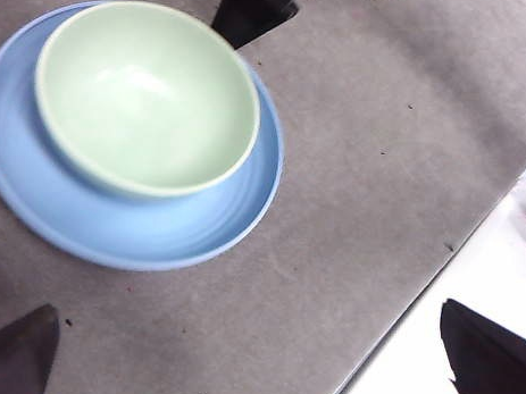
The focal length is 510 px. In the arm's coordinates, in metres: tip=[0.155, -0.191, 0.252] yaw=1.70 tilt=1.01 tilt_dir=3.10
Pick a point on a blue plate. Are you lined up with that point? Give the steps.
Blue plate: pixel (40, 204)
Where the gripper would land, going straight down: below the image
Offset right in the image ≈ -0.090 m
Offset up in the image ≈ 0.138 m
Image right, in the arm's axes = (cos(yaw), sin(yaw)) = (cos(1.70), sin(1.70)) = (-0.129, 0.992)
Image up, in the arm's axes = (-sin(yaw), cos(yaw)) = (-0.992, -0.129)
Move = offset right * image right + offset up * image up = -0.090 * (-0.129, 0.992) + 0.138 * (-0.992, -0.129) = (-0.125, -0.107) m
Target = tip + move = (0.155, -0.191) + (-0.125, -0.107) = (0.030, -0.298) m
Length of the move = sqrt((-0.125)^2 + (-0.107)^2) = 0.165 m
Lined up (within 0.02 m)? 0.165 >= 0.02, so no
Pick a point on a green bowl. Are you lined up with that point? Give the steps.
Green bowl: pixel (143, 94)
Where the gripper would land, going straight down: below the image
Offset right in the image ≈ -0.039 m
Offset up in the image ≈ 0.240 m
Image right, in the arm's axes = (cos(yaw), sin(yaw)) = (cos(1.70), sin(1.70)) = (-0.129, 0.992)
Image up, in the arm's axes = (-sin(yaw), cos(yaw)) = (-0.992, -0.129)
Move = offset right * image right + offset up * image up = -0.039 * (-0.129, 0.992) + 0.240 * (-0.992, -0.129) = (-0.233, -0.070) m
Target = tip + move = (0.155, -0.191) + (-0.233, -0.070) = (-0.078, -0.261) m
Length of the move = sqrt((-0.233)^2 + (-0.070)^2) = 0.243 m
Lined up (within 0.02 m)? 0.243 >= 0.02, so no
